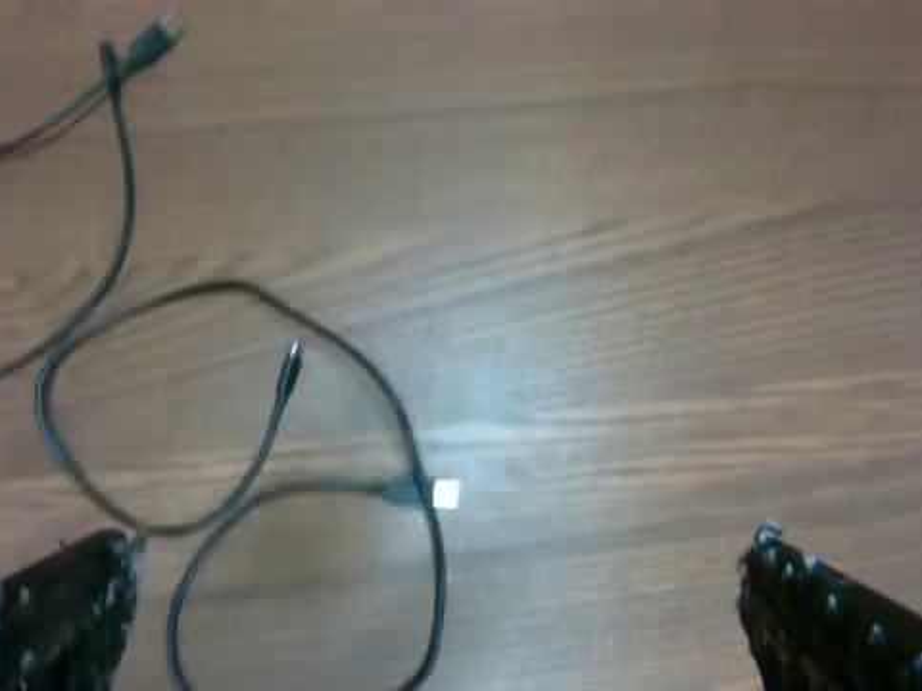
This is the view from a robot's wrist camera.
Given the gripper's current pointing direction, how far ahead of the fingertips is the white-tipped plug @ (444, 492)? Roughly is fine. about 216 millimeters
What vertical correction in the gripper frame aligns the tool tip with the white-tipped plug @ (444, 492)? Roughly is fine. down: 162 millimeters
